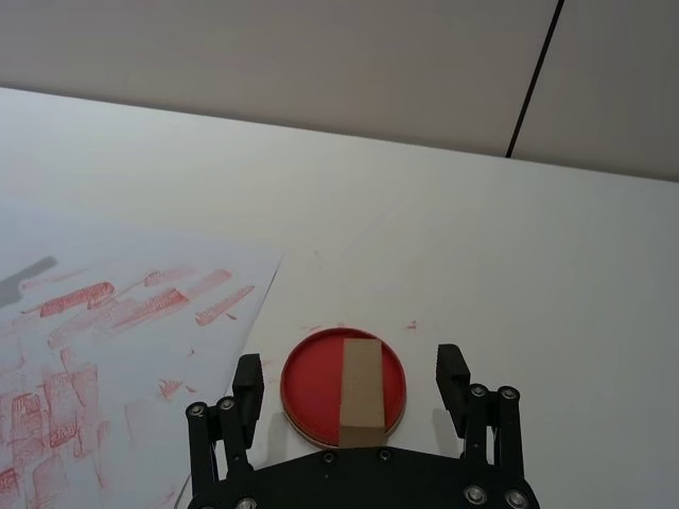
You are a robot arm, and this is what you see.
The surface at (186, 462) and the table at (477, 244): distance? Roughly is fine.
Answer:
227mm
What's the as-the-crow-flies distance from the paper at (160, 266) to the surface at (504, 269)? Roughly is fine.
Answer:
234mm
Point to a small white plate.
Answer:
no small white plate in this image
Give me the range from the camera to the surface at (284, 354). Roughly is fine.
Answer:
235mm
